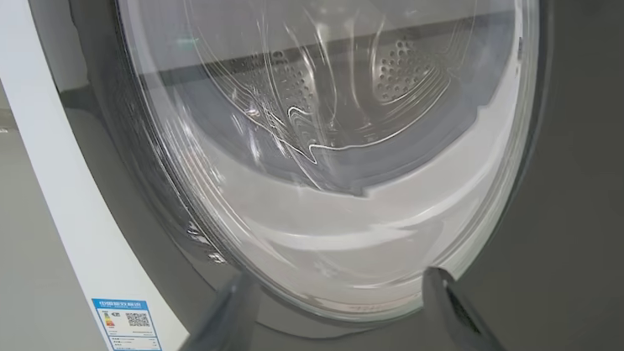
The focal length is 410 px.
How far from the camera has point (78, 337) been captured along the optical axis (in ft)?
1.97

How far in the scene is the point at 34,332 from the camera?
607 mm

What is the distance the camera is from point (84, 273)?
1.573 feet

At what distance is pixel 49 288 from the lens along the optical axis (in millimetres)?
685

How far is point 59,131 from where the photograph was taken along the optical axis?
39.5 cm

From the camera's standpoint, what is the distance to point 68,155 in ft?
1.33
